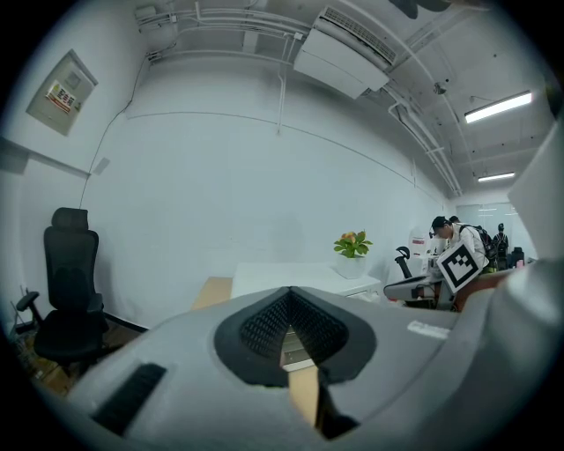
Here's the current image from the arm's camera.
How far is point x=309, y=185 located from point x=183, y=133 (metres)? Just about 1.220m.
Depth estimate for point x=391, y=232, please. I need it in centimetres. It's about 155.6cm away.
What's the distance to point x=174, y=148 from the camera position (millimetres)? That's 830mm.
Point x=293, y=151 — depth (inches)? Roughly 44.7in from the viewpoint.
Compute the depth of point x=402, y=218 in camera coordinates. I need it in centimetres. Looks like 165.7cm.
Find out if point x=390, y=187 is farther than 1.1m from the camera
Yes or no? Yes
